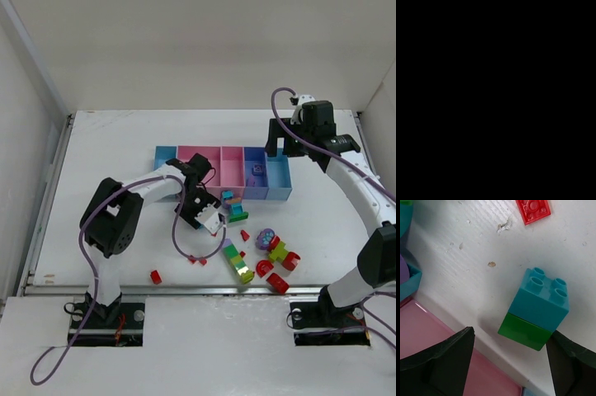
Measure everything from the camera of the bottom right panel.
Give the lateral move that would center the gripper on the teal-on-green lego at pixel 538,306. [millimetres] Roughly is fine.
right: 19 mm
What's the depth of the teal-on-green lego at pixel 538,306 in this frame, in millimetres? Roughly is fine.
around 104 mm
